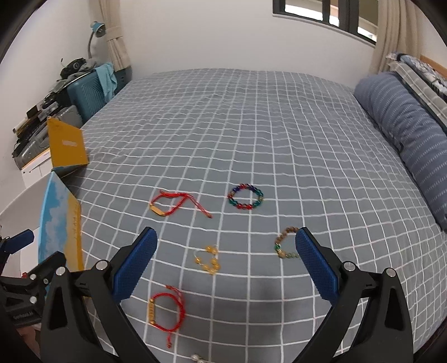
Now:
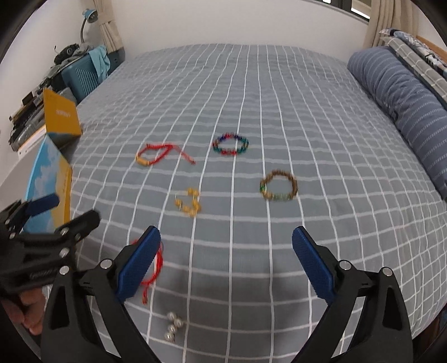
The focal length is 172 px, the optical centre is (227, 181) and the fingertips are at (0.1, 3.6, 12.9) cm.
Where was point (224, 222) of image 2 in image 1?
[242, 278]
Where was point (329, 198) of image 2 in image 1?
[336, 251]
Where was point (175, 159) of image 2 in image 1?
[191, 210]
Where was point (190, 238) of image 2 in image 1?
[211, 293]
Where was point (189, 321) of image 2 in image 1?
[211, 361]
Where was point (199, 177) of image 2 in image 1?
[217, 233]
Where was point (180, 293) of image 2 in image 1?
[202, 340]
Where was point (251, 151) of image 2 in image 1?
[265, 204]
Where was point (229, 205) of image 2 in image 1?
[247, 264]
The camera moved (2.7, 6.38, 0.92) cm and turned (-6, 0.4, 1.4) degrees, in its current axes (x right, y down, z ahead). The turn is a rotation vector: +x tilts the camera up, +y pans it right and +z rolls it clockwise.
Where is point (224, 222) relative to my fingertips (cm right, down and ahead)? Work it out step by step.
Match in image 1: (242, 278)
Lens distortion: too large to triangulate
Depth by eye ≈ 22.5 cm
Right of the camera = (x - centre x) · depth / focal length = (224 - 227) · 22.5 / 172 = -0.4 cm
Down from the camera = (y - centre y) · depth / focal length = (222 - 181) · 22.5 / 172 = 5.4 cm
From the fingertips = (right, down, depth) - fingertips = (-0.4, 5.4, 22.5) - (0.1, 3.6, 12.9) = (-0.5, 1.8, 9.6) cm
Between the fingers? no
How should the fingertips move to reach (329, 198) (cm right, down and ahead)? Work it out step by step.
Match in image 1: (336, 251)
Lens distortion: too large to triangulate
Depth by eye ≈ 24.0 cm
Right of the camera ≈ 16.2 cm
Down from the camera ≈ 2.7 cm
From the fingertips = (right, down, depth) - fingertips = (16.2, 2.7, 24.0) - (0.1, 3.6, 12.9) = (16.1, -0.9, 11.1) cm
Between the fingers? no
